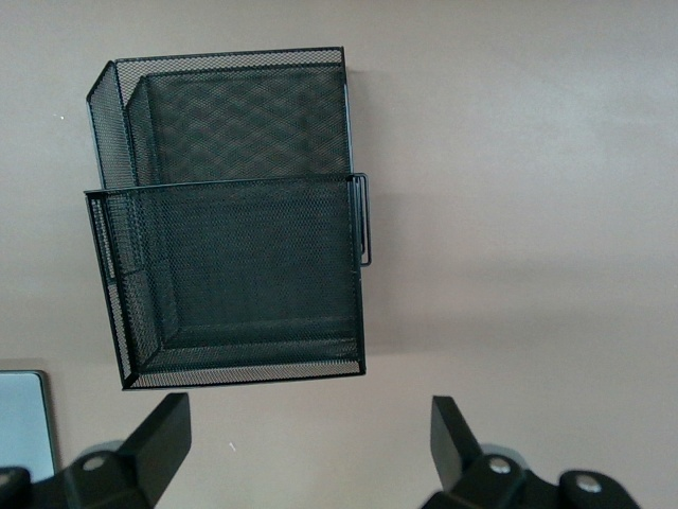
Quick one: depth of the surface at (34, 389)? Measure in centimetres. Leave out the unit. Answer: 55.6
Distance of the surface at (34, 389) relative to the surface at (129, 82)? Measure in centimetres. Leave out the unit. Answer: 43.2
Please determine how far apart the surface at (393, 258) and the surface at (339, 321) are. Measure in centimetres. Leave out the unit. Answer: 11.0
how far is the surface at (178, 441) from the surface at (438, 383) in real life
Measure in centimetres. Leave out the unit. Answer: 48.5
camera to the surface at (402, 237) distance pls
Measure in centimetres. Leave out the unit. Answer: 53.2
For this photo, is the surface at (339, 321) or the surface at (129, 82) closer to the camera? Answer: surface at (129, 82)
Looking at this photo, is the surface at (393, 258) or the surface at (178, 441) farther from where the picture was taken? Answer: surface at (393, 258)
